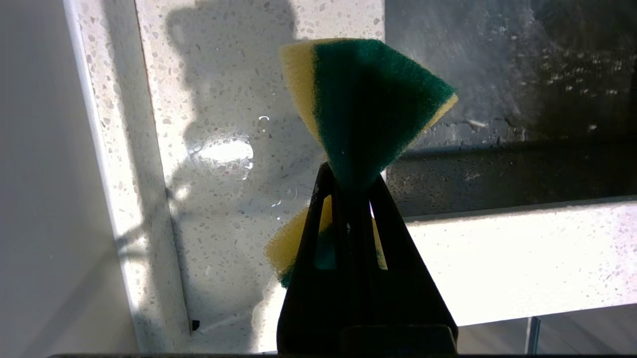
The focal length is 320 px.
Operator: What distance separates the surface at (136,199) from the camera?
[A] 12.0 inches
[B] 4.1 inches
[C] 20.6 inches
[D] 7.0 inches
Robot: [D]
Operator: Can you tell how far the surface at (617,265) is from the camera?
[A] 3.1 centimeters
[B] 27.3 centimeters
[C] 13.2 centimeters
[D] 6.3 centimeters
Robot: [B]
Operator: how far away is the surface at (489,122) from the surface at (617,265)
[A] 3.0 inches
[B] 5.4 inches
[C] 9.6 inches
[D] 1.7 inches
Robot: [C]
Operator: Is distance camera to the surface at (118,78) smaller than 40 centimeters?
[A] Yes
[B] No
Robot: [A]
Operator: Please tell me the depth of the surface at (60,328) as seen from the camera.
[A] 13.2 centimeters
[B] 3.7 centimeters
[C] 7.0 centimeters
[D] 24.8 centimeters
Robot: [A]
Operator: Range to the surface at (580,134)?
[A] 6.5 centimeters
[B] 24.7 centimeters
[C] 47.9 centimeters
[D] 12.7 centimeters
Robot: [C]
